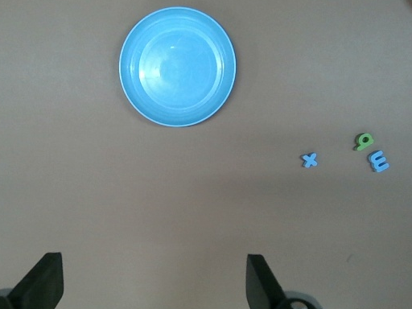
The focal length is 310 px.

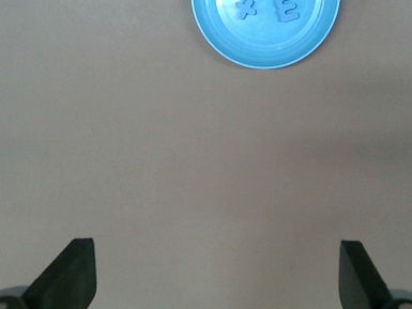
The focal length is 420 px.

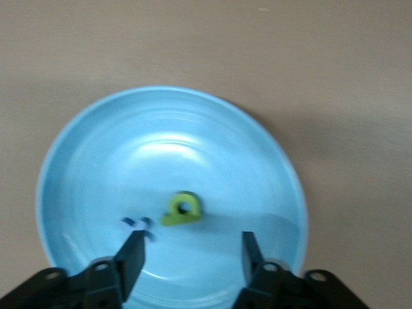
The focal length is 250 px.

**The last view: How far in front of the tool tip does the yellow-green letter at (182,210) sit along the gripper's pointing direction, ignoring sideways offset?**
3.1 centimetres.

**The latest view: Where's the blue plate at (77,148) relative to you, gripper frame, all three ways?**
Left: 8.7 centimetres, up: 6.7 centimetres, forward: 2.6 centimetres.

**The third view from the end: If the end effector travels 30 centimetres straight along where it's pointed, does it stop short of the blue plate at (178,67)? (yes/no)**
Yes.

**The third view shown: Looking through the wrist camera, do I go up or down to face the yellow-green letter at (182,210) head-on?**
Up.

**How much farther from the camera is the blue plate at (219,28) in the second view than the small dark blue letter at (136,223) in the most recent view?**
37.2 centimetres.

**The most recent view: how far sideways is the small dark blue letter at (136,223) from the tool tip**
Left: 4.7 centimetres.

